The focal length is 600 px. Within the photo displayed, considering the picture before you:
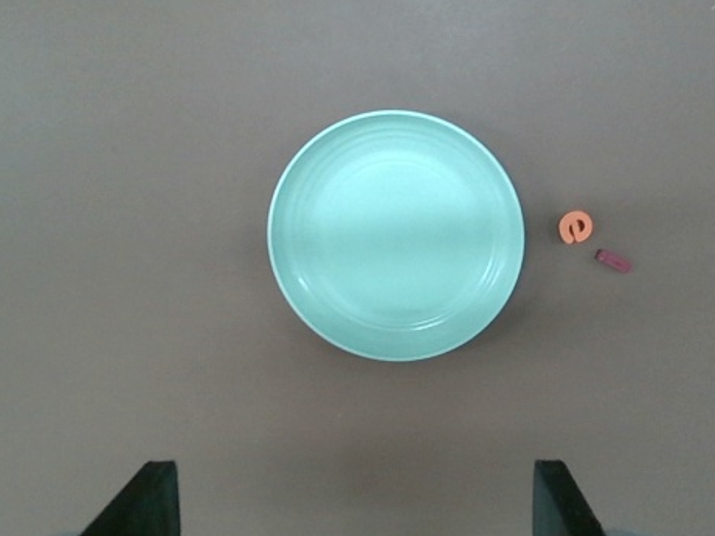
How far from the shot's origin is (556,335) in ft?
1.596

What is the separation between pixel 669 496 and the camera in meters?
0.509

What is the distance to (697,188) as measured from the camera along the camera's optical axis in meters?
0.441

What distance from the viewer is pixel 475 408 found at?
1.683 ft

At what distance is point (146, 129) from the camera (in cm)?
49.0

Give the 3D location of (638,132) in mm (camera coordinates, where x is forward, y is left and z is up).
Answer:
(437, -212, 103)

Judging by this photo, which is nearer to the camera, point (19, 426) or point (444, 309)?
point (444, 309)

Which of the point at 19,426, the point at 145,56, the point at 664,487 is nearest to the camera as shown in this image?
the point at 145,56

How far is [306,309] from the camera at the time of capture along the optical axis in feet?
1.600

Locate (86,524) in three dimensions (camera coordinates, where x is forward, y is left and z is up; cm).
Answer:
(60.0, 26.0, -24.6)

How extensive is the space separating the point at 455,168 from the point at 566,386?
0.677ft

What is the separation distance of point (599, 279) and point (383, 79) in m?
0.232

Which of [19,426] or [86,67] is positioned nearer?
[86,67]

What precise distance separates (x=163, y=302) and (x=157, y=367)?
0.062 m

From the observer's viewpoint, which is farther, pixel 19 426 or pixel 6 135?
pixel 19 426

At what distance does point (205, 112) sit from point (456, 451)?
0.355 meters

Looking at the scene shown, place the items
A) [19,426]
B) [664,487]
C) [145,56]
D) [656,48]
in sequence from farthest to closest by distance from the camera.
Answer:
[19,426]
[664,487]
[145,56]
[656,48]

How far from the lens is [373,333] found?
495 mm

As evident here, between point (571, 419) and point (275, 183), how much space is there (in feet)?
1.038

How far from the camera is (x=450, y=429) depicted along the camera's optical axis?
20.52 inches

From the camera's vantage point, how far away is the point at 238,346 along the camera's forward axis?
52.9 cm

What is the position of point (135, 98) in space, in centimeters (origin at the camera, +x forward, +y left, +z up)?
(48.5, 17.6, 13.6)

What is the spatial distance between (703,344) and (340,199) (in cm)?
31.7
